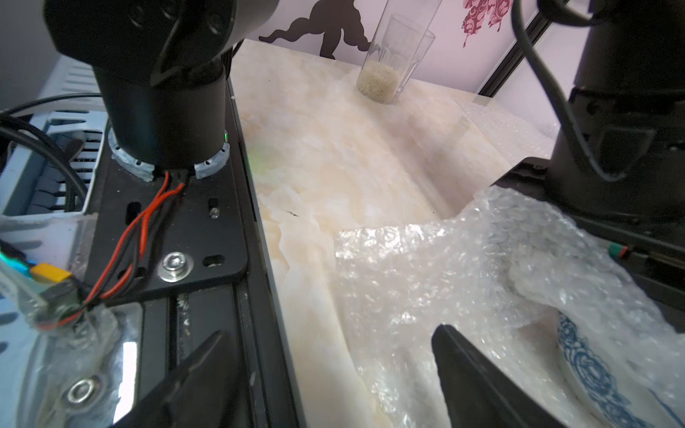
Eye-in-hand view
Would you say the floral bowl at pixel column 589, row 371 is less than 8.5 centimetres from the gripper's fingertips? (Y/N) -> N
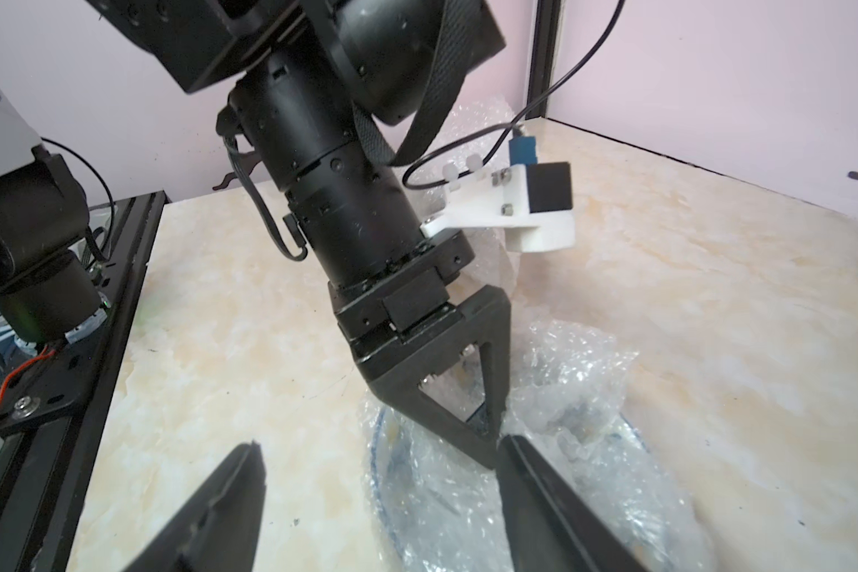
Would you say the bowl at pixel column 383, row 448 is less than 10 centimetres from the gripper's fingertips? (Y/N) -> Y
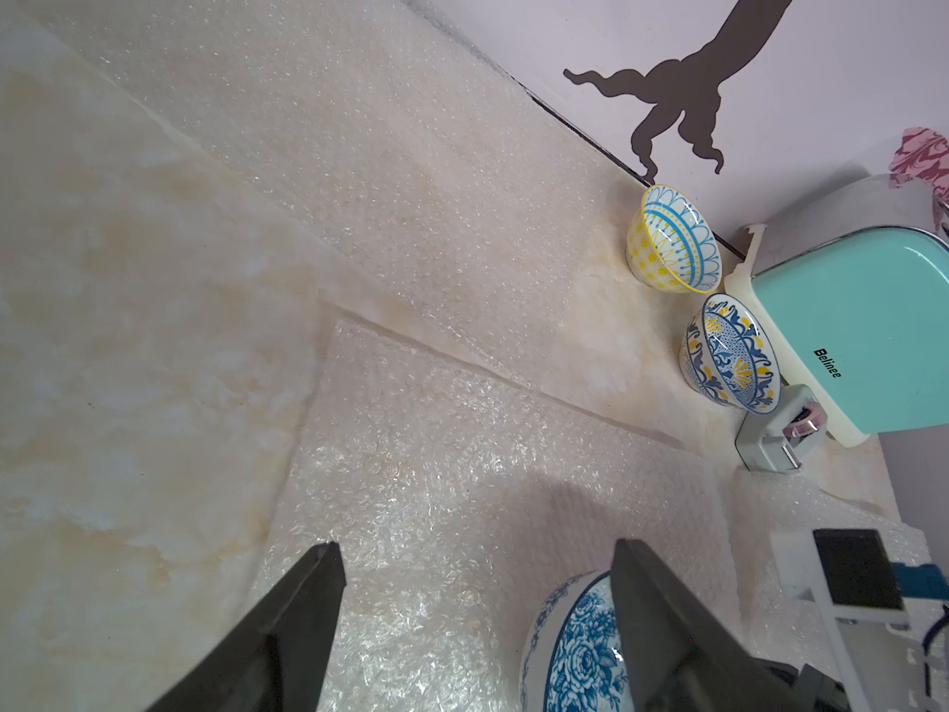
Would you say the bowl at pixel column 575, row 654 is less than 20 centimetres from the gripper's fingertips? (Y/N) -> Y
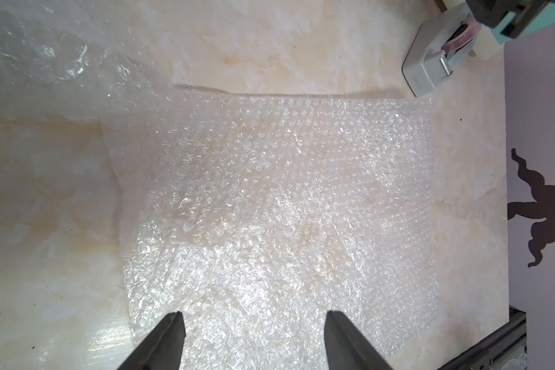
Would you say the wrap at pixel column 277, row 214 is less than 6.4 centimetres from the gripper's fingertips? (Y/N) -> N
